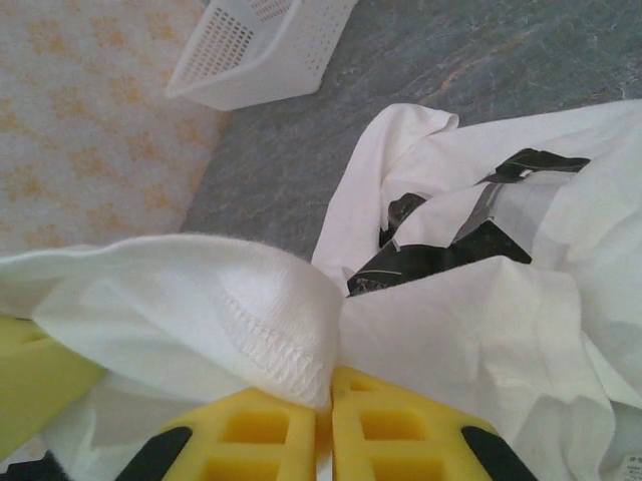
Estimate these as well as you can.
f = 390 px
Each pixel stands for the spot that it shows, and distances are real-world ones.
pixel (279, 363)–pixel (334, 306) distance = 0.017 m
pixel (446, 129) depth = 0.368 m
pixel (208, 428) range from camera = 0.064 m
d(pixel (258, 200), pixel (517, 37)) = 0.353 m
spatial distance pixel (226, 64) to pixel (208, 428) = 0.795 m
pixel (334, 306) camera distance = 0.084 m
pixel (226, 64) depth value = 0.750 m
